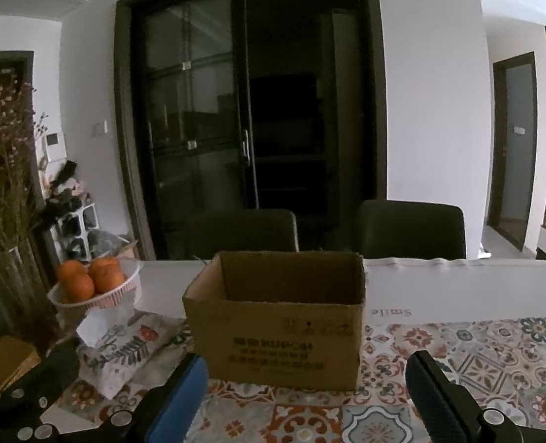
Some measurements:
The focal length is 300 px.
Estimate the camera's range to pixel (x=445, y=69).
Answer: 4.1 ft
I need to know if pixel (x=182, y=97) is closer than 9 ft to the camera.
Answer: yes
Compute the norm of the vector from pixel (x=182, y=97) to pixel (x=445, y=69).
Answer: 4.8 ft
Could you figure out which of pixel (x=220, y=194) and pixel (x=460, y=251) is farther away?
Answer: pixel (x=220, y=194)
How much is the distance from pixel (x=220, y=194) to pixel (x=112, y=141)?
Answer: 2.7 ft
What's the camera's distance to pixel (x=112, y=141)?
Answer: 5.7 ft
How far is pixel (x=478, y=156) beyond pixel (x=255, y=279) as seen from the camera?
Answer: 2.8 ft
